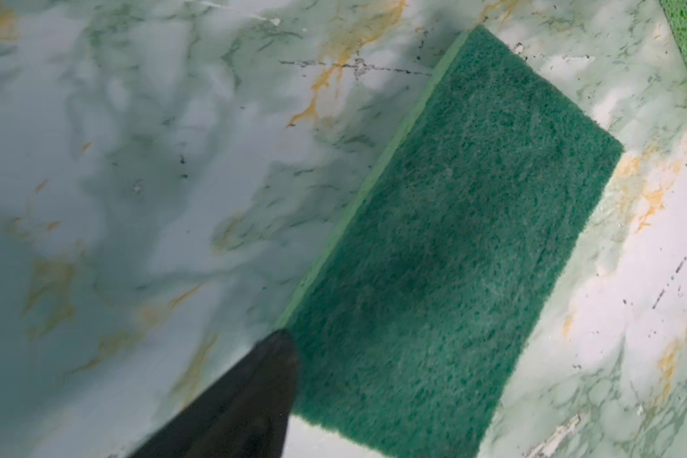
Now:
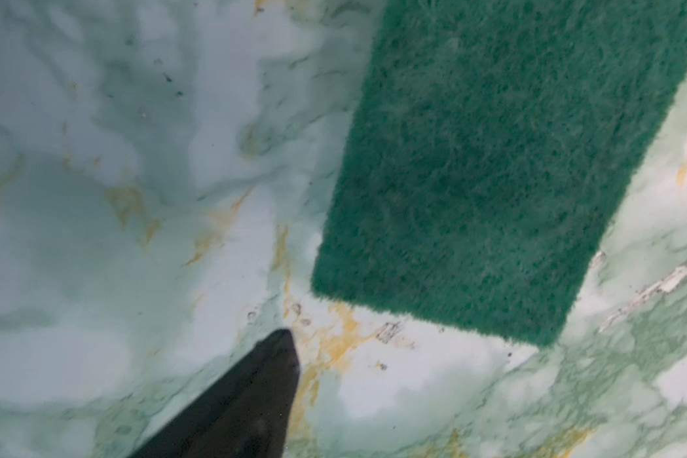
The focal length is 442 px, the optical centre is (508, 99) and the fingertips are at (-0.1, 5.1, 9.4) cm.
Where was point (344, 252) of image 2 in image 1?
[305, 344]
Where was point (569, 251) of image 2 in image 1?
[492, 370]
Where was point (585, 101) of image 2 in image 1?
[522, 234]
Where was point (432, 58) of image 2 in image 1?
[429, 181]
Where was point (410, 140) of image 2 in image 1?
[395, 242]
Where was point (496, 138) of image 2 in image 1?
[458, 252]
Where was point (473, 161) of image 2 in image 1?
[438, 269]
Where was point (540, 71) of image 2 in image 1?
[498, 205]
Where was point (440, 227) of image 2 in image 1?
[396, 328]
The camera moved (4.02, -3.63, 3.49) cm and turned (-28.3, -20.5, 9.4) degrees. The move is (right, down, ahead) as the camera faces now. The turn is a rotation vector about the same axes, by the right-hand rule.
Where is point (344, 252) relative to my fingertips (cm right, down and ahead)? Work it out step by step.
In image 1: (305, 344)
Lens distortion: small
Without the rotation = (305, 344) rotated by (28.3, 20.5, -9.4) degrees = (509, 107)
Parallax in x = 509 - 344 = 165 px
Pixels from centre = 509 - 508 = 1 px
Depth = (focal length * move right - pixels from centre * move ahead) / parallax = (442 * 4.02 - 1 * 3.49) / 165 = (1776.84 - 3.49) / 165 = 1773.35 / 165 = 10.7 cm
Right of the camera: about -4.0 cm
Down from the camera: about 3.5 cm
Offset = (right, down, depth) - fingertips = (-4.0, 3.5, 10.7) - (-0.1, 5.1, 9.4) = (-3.9, -1.6, 1.3) cm
Between the fingers? no
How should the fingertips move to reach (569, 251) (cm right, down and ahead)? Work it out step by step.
In image 1: (492, 370)
Lens distortion: small
Without the rotation = (492, 370) rotated by (28.3, 20.5, -9.4) degrees = (672, 117)
Parallax in y = 117 - 251 = -134 px
Pixels from centre = 117 - 99 = 18 px
Depth = (focal length * move down - pixels from centre * move ahead) / parallax = (442 * (-3.63) - 18 * 3.49) / (-134) = (-1604.46 - 62.82) / (-134) = -1667.28 / (-134) = 12.4 cm
Right of the camera: about 1.7 cm
Down from the camera: about 4.0 cm
Offset = (right, down, depth) - fingertips = (1.7, 4.0, 12.4) - (-0.1, 5.1, 9.4) = (1.8, -1.1, 3.0) cm
Between the fingers? no
